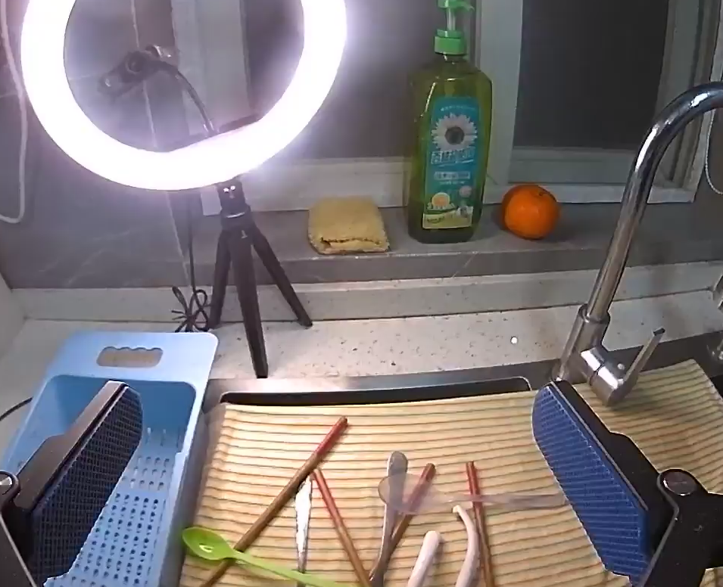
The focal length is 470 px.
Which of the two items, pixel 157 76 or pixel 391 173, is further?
pixel 391 173

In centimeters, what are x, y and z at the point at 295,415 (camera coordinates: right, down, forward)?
(-6.0, 11.5, 42.2)

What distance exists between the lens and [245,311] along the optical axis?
1.579ft

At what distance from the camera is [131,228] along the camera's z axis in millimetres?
506

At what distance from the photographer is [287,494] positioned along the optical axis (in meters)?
0.357

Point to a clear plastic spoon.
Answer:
(447, 500)

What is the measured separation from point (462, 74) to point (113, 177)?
1.177 ft

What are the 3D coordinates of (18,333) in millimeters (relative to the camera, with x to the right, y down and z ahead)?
(-498, 73, 545)

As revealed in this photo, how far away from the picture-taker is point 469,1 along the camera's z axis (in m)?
0.489

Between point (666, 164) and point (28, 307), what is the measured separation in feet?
3.467

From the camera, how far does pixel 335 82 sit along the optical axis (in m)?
0.551

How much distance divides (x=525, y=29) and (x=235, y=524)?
2.164 ft

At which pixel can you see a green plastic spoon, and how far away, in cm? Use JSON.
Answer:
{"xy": [272, 567], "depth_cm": 29.9}

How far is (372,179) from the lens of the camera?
61.4cm

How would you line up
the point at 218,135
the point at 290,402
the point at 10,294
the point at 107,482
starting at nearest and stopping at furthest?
the point at 107,482 → the point at 218,135 → the point at 290,402 → the point at 10,294

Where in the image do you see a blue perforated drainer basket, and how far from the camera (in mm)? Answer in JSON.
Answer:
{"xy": [121, 510], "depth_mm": 357}

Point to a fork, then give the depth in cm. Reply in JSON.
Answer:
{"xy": [381, 562], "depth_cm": 31.0}

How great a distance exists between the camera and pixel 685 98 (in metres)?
0.278

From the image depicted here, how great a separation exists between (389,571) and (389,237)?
38.9 centimetres

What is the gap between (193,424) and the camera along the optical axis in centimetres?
35.4

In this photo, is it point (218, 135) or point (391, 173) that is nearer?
point (218, 135)

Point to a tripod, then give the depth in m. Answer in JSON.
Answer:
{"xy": [235, 231], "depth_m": 0.447}
